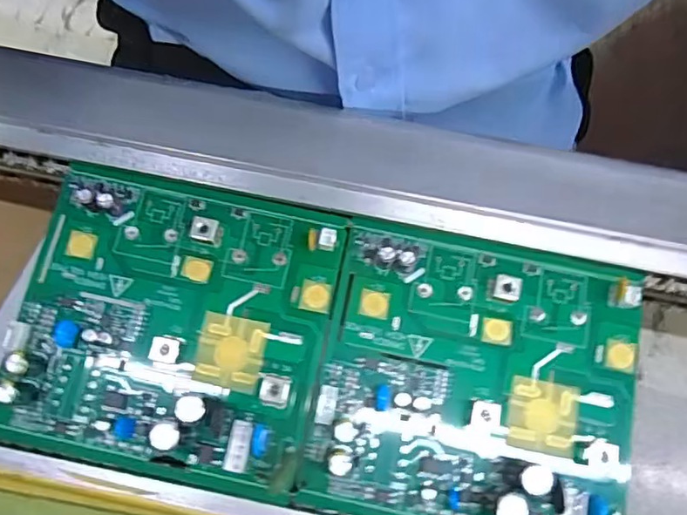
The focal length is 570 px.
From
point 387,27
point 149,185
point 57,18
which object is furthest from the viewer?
point 57,18

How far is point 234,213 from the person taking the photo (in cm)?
25.7

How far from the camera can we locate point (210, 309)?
245mm

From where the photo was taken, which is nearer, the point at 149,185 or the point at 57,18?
the point at 149,185

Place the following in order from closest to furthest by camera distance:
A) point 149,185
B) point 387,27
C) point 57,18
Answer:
point 387,27
point 149,185
point 57,18

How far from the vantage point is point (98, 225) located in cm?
25.3

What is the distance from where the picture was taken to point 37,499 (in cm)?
20.8

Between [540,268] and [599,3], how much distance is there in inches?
4.22

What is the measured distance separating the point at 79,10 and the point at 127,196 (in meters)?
0.718

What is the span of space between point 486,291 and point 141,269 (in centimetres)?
15.1

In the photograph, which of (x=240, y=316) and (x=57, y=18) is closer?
(x=240, y=316)

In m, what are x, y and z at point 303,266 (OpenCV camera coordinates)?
(-0.018, 0.004, 0.252)

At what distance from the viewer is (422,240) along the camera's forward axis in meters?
0.257

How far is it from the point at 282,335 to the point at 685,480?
26.1 cm

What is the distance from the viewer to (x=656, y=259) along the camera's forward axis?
256 millimetres

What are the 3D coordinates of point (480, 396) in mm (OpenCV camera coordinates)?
(58, 58, 241)

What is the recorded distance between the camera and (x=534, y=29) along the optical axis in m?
0.243

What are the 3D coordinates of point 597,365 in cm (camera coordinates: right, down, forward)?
(10.8, 4.6, 24.7)

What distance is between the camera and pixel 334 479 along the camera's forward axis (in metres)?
0.229

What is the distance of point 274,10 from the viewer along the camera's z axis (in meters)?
0.208

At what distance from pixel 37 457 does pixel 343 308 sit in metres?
0.137
